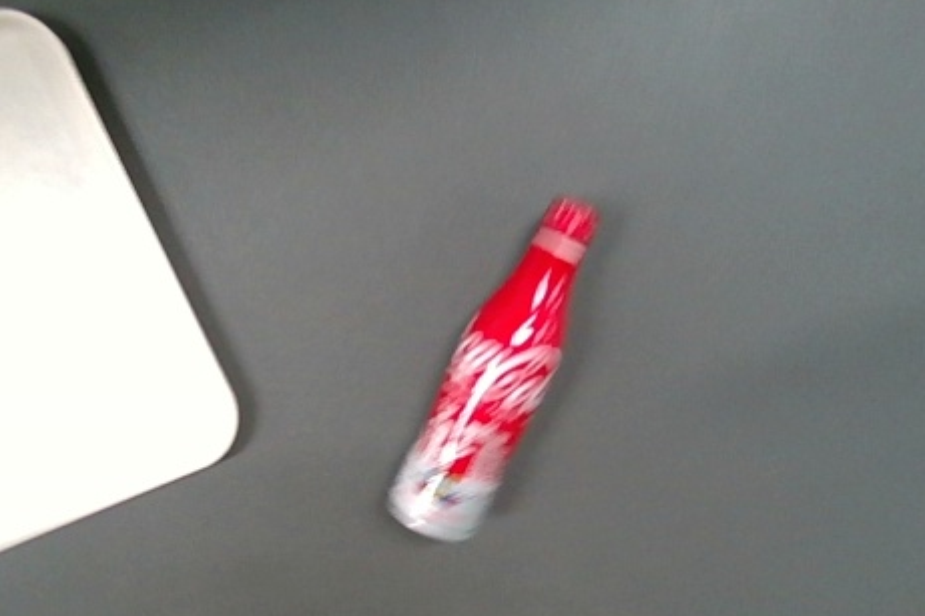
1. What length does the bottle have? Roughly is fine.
19 cm
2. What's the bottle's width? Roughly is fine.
5 cm
